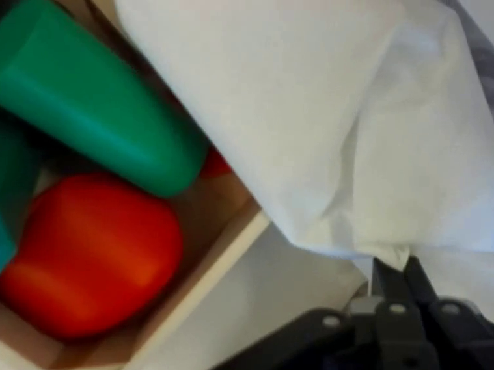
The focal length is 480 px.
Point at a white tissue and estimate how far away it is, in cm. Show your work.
Pixel: (386, 173)
Endpoints: (275, 223), (474, 69)
Span in the image = √((474 - 275)² + (223 - 69)²) = 252 px
Physical span ≈ 7.8 cm
Distance from the camera = focal length · physical span / span in the image = 480 · 7.8 / 252 = 14.9 cm
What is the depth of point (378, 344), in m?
0.10
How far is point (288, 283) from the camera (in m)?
0.20
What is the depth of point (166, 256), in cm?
14.9
